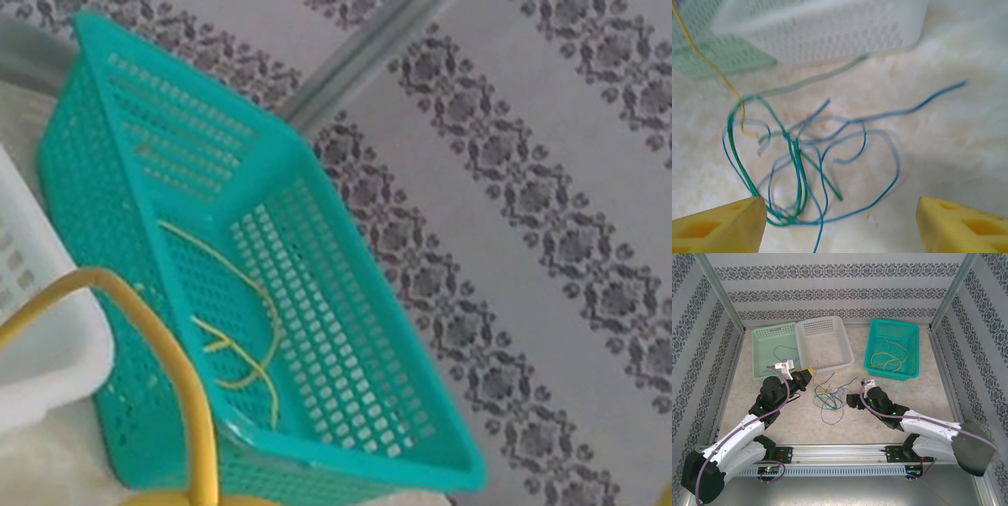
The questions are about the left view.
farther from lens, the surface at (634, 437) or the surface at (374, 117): The surface at (374, 117)
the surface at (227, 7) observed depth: 30.5 inches
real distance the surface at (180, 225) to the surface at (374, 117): 12.2 inches
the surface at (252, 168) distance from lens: 28.8 inches
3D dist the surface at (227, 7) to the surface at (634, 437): 20.3 inches
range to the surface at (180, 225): 27.3 inches
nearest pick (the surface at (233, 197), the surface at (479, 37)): The surface at (233, 197)
